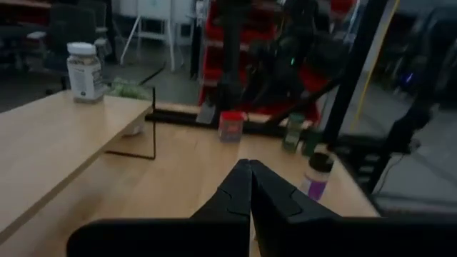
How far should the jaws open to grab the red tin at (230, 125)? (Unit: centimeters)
Around 7.0 cm, I'd say.
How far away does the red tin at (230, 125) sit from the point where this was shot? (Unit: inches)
Estimated at 26.1 in.
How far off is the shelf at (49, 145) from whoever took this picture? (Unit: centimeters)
About 30.7 cm.
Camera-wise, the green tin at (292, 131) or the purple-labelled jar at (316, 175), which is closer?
The purple-labelled jar sits closer.
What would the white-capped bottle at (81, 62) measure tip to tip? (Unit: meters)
Maybe 0.112 m.
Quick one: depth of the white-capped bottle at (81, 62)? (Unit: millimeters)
Somewhere near 414 mm.
